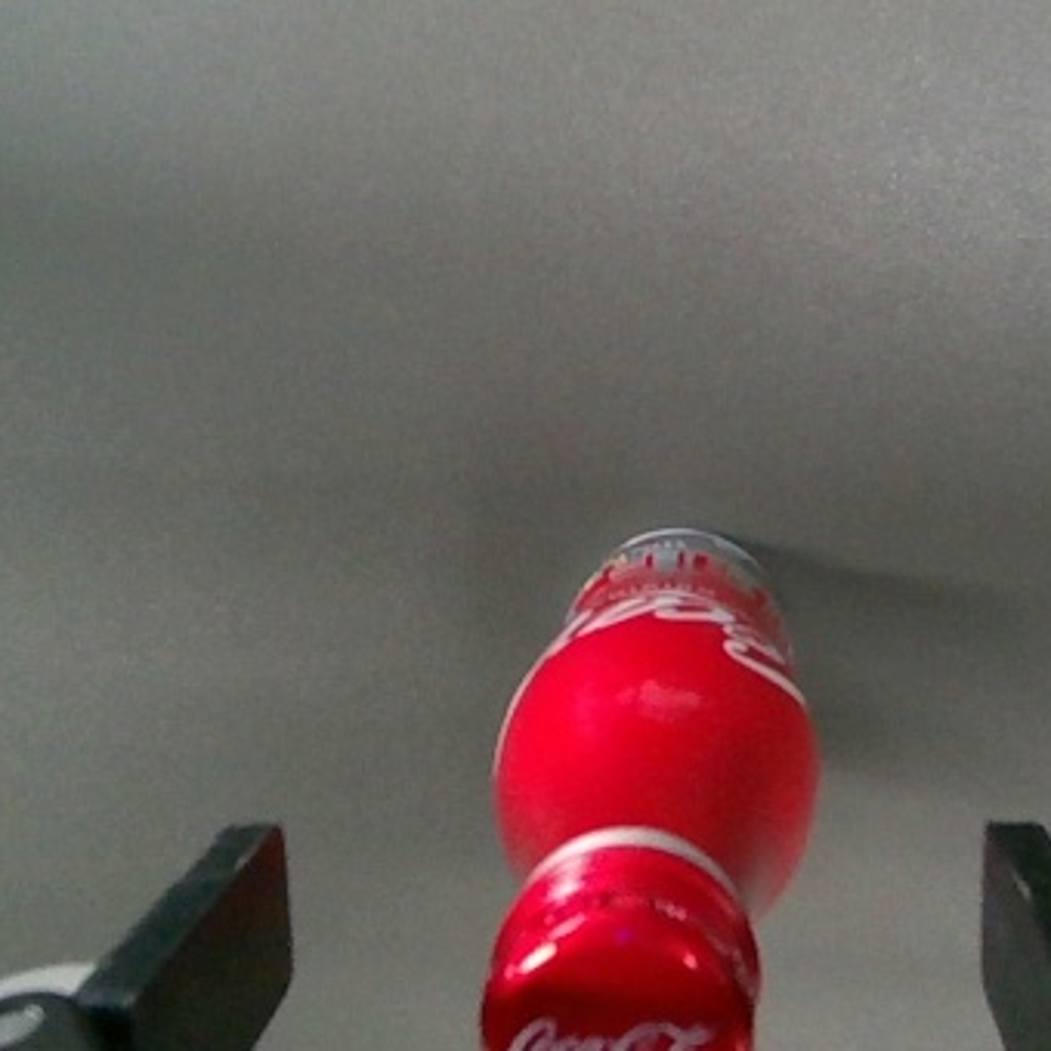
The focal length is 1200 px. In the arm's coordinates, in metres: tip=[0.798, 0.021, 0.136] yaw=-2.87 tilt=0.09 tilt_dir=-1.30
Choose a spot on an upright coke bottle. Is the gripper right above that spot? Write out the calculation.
Upright coke bottle: at (650, 885)
Going straight down, the gripper lands at: (622, 846)
Gap right in the picture ≈ 0.005 m
Gap up in the picture ≈ 0.007 m (measured in the arm's xy plane; from this camera angle, the point appears below the landing spot)
Picture right, in the arm's axes = (cos(yaw), sin(yaw)) = (cos(-2.87), sin(-2.87)) = (-0.963, -0.268)
Picture up, in the arm's axes = (-sin(yaw), cos(yaw)) = (0.268, -0.963)
Move = gap right × picture right + gap up × picture up = 0.005 × (-0.963, -0.268) + 0.007 × (0.268, -0.963) = (-0.003, -0.008) m
New position = tip + move = (0.798, 0.021) + (-0.003, -0.008) = (0.795, 0.013) m
Distance to move = √((-0.003)² + (-0.008)²) = 0.009 m
Lined up (within 0.02 m)? 0.009 < 0.02, so yes
